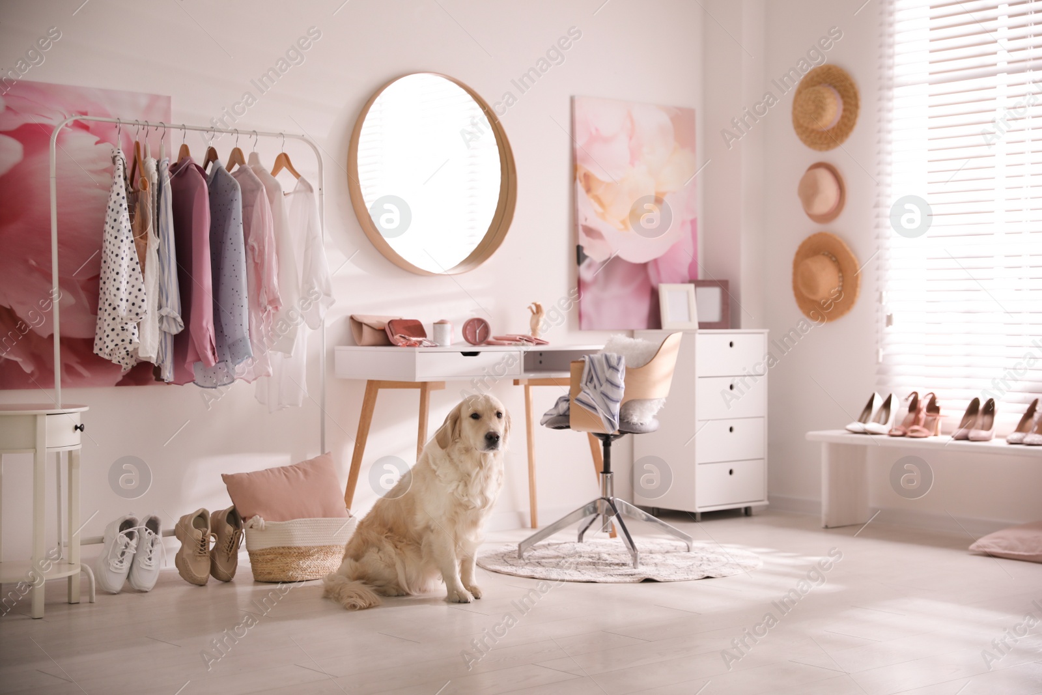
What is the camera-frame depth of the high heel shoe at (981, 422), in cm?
447.7
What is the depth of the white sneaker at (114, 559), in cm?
350.8
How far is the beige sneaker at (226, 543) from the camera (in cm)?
372.1
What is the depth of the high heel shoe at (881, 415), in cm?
482.4
